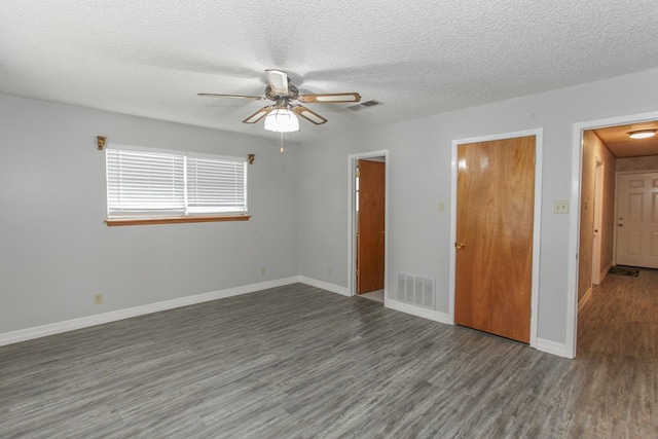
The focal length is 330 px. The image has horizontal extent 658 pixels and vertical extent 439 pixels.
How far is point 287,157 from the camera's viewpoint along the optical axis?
5.79 metres

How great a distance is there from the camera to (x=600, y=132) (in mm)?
4449

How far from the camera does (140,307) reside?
4270mm

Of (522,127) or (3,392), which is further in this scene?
(522,127)

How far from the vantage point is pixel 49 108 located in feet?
11.8

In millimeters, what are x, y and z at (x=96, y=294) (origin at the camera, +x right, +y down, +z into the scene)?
(-2774, 894, 3951)

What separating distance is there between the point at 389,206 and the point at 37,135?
4.15 meters

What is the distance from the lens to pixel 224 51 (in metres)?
2.34

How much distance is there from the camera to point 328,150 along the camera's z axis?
5398 mm

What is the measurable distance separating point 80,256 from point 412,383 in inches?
152

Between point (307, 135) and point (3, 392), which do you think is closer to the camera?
point (3, 392)

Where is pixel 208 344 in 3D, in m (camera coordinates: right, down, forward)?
(-1.24, 1.29, 3.42)

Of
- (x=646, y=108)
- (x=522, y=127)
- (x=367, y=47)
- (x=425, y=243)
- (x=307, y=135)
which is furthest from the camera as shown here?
(x=307, y=135)

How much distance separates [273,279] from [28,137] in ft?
11.9

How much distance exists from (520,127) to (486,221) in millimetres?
1012

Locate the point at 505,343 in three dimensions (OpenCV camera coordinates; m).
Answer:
(1.82, 1.28, 3.43)

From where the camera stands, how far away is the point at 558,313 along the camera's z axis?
3.18 m

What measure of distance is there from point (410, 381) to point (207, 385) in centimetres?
165

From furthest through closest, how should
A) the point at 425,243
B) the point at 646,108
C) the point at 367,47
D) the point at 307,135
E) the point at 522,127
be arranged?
the point at 307,135, the point at 425,243, the point at 522,127, the point at 646,108, the point at 367,47

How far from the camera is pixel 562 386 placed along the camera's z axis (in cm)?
265

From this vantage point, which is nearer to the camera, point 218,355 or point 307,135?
point 218,355

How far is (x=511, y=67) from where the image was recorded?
8.52ft

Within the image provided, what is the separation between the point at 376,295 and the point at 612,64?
384cm
